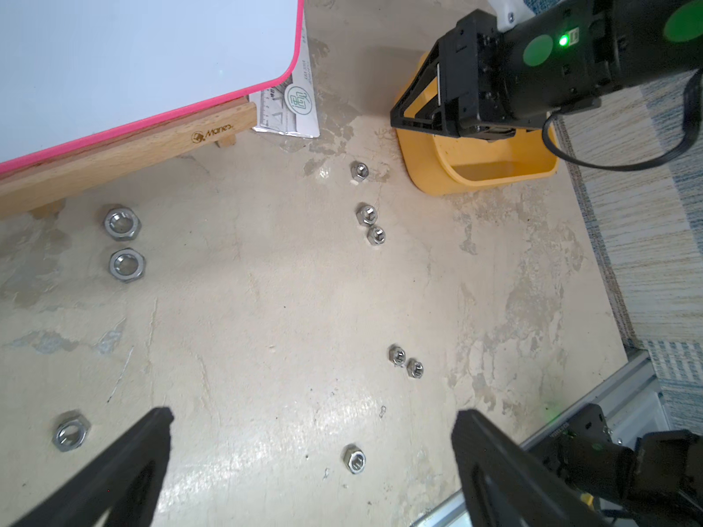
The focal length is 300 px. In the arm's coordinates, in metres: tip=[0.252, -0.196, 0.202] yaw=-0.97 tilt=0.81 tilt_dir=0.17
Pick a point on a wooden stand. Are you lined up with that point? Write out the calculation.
Wooden stand: pixel (21, 191)
Going straight down, the gripper lands at: (234, 369)
Gap right in the picture ≈ -0.141 m
Gap up in the picture ≈ 0.105 m
Picture right, in the arm's axes = (cos(yaw), sin(yaw)) = (cos(-0.97), sin(-0.97)) = (0.565, -0.825)
Picture up, in the arm's axes = (-sin(yaw), cos(yaw)) = (0.825, 0.565)
Move = gap right × picture right + gap up × picture up = -0.141 × (0.565, -0.825) + 0.105 × (0.825, 0.565) = (0.007, 0.176) m
Goal = tip + move = (0.252, -0.196) + (0.007, 0.176) = (0.259, -0.020) m
Length of the move = √(0.007² + 0.176²) = 0.176 m
Lined up (within 0.02 m)? 0.176 ≥ 0.02, so no
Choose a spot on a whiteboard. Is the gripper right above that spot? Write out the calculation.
Whiteboard: pixel (30, 75)
Going straight down, the gripper lands at: (234, 369)
Gap right in the picture ≈ -0.133 m
Gap up in the picture ≈ 0.156 m
Picture right, in the arm's axes = (cos(yaw), sin(yaw)) = (cos(-0.97), sin(-0.97)) = (0.565, -0.825)
Picture up, in the arm's axes = (-sin(yaw), cos(yaw)) = (0.825, 0.565)
Move = gap right × picture right + gap up × picture up = -0.133 × (0.565, -0.825) + 0.156 × (0.825, 0.565) = (0.054, 0.198) m
Goal = tip + move = (0.252, -0.196) + (0.054, 0.198) = (0.306, 0.002) m
Length of the move = √(0.054² + 0.198²) = 0.205 m
Lined up (within 0.02 m)? 0.205 ≥ 0.02, so no
